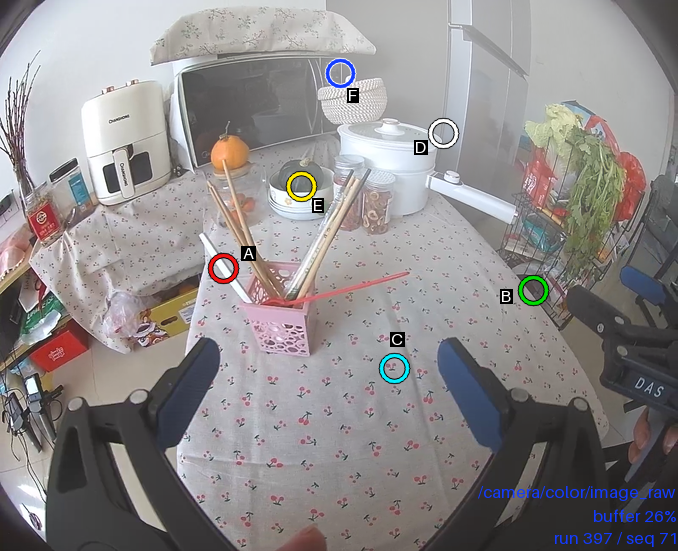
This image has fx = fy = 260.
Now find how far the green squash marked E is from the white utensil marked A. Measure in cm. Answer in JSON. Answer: {"answer_cm": 33.2}
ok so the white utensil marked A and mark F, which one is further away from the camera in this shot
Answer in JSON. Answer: {"answer": "mark F"}
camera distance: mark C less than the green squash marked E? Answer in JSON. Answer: {"answer": true}
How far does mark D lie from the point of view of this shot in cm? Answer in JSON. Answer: {"answer_cm": 63.8}
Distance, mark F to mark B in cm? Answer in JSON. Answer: {"answer_cm": 79.5}
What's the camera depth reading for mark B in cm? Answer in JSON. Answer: {"answer_cm": 51.4}
